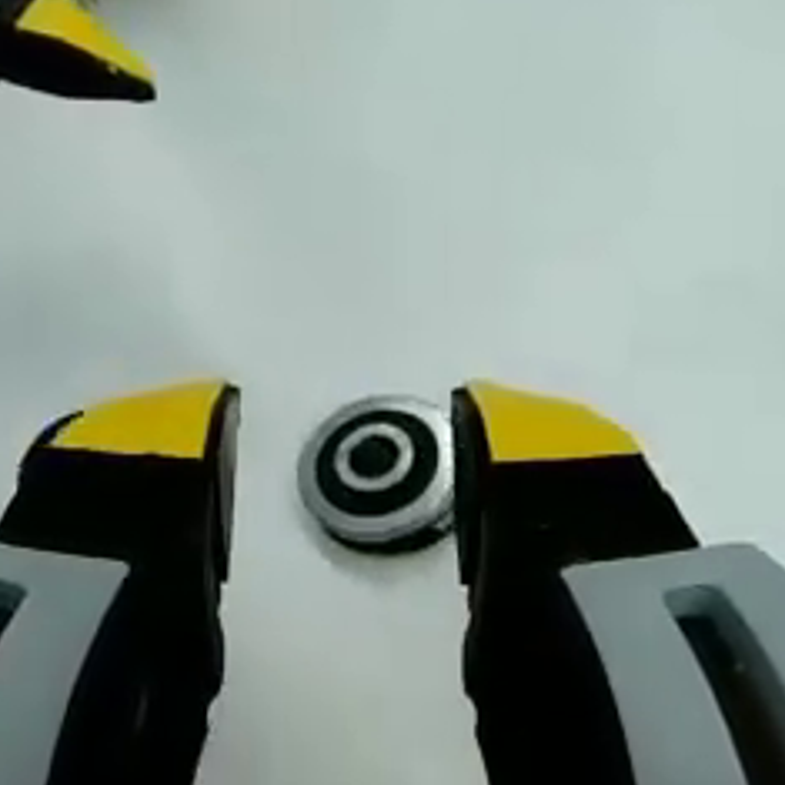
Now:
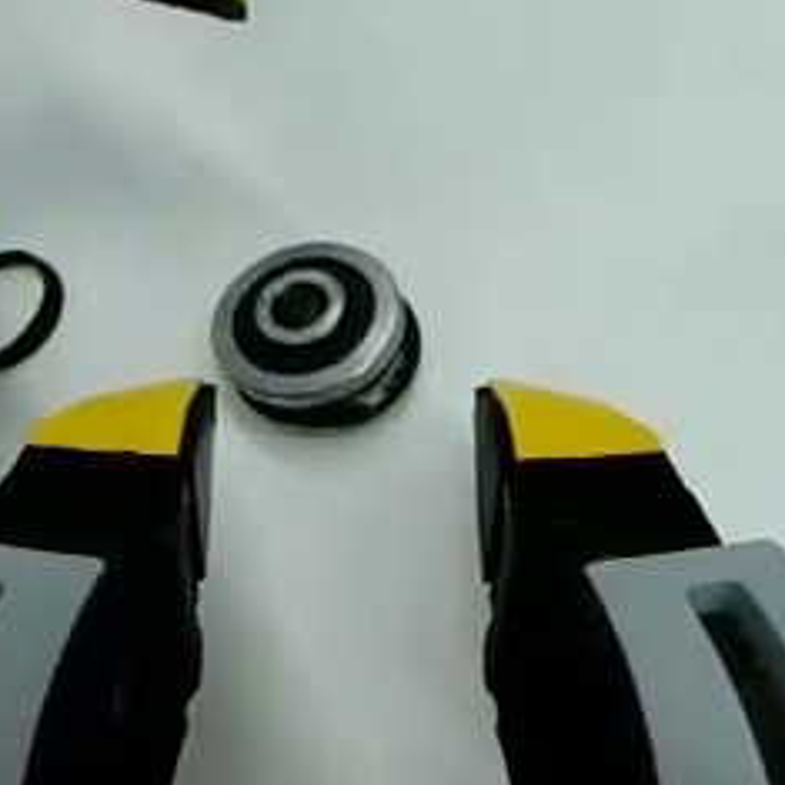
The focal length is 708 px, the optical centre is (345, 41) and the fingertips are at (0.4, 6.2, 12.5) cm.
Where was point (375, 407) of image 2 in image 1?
[437, 534]
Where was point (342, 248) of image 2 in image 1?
[398, 398]
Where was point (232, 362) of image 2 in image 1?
[311, 498]
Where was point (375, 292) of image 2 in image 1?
[434, 435]
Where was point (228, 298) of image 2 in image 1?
[312, 444]
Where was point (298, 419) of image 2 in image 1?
[373, 549]
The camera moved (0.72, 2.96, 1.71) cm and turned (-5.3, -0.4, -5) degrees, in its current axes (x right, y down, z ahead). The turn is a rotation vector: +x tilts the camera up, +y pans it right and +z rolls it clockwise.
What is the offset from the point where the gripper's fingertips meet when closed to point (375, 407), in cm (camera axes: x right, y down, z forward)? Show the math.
Match in image 1: (437, 534)
Lens distortion: too large to triangulate
Estimated depth ≈ 13.2 cm
Right of the camera ≈ 0.6 cm
Down from the camera ≈ 7.5 cm
From the fingertips = (right, down, depth) - fingertips = (0.6, 7.5, 13.2) - (0.4, 6.2, 12.5) = (0.2, 1.3, 0.7) cm
Would closing now pinch that exact spot? maybe
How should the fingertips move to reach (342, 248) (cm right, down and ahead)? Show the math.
Match in image 1: (398, 398)
Lens distortion: too large to triangulate
Estimated depth ≈ 15.4 cm
Right of the camera = (x - centre x) · depth / focal length = (342 - 345) · 15.4 / 708 = -0.1 cm
Down from the camera = (y - centre y) · depth / focal length = (248 - 41) · 15.4 / 708 = 4.5 cm
From the fingertips = (right, down, depth) - fingertips = (-0.1, 4.5, 15.4) - (0.4, 6.2, 12.5) = (-0.5, -1.7, 2.9) cm
Would closing now pinch that exact spot? no
